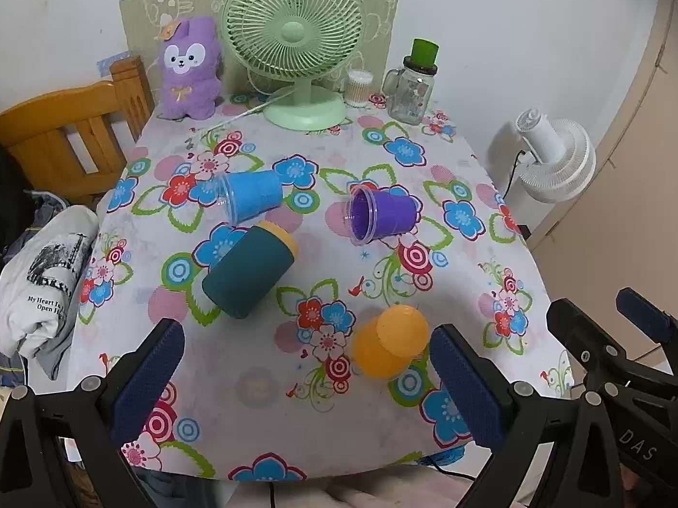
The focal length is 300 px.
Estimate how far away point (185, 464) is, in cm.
23.3
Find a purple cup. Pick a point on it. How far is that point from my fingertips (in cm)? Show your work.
Where the fingertips would meet: pixel (304, 312), depth ≈ 13.1 cm
Purple cup: pixel (382, 212), depth ≈ 36.8 cm
Ahead = object depth - fingertip depth = 36.8 - 13.1 = 23.7 cm
Right of the fingertips ≈ 9.9 cm
Down from the fingertips ≈ -6.4 cm
Straight-line distance = sqrt(ahead^2 + right^2 + down^2) = sqrt(23.7^2 + 9.9^2 + (-6.4)^2) = 26.5 cm
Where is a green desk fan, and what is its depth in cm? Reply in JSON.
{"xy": [295, 45], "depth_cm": 38.5}
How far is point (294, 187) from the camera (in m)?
0.473
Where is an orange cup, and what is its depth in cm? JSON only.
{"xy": [391, 341], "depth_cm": 25.4}
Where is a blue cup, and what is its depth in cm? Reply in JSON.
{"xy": [249, 200], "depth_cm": 38.9}
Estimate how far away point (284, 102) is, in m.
0.590
